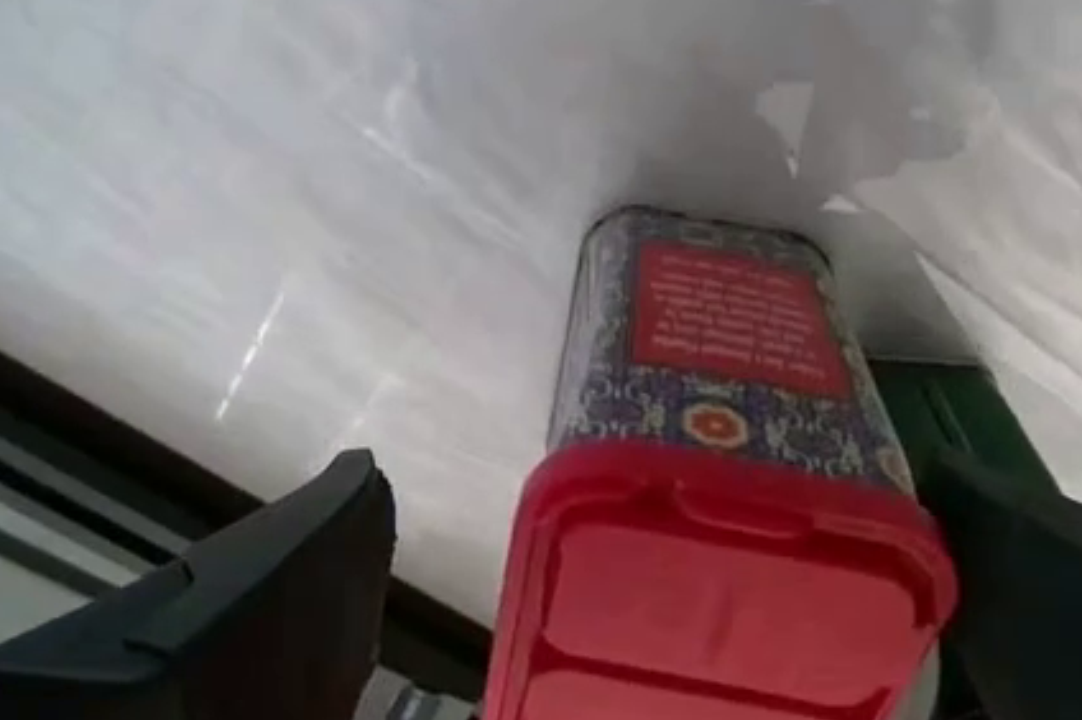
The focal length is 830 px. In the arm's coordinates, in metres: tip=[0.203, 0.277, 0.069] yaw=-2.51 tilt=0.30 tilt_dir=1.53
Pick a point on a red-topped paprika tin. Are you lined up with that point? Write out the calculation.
Red-topped paprika tin: at (710, 524)
Going straight down, the gripper lands at: (652, 495)
Error right in the picture: about 0.007 m
Error up in the picture: about 0.017 m, ignoring height (the point only appears below the landing spot because of the viewpoint)
Picture right, in the arm's axes = (cos(yaw), sin(yaw)) = (cos(-2.51), sin(-2.51)) = (-0.807, -0.590)
Picture up, in the arm's axes = (-sin(yaw), cos(yaw)) = (0.590, -0.807)
Move = error right * picture right + error up * picture up = 0.007 * (-0.807, -0.590) + 0.017 * (0.590, -0.807) = (0.004, -0.018) m
New position = tip + move = (0.203, 0.277) + (0.004, -0.018) = (0.207, 0.259) m
Distance to move = sqrt(0.004^2 + (-0.018)^2) = 0.018 m
Lined up (within 0.02 m)? 0.018 < 0.02, so yes
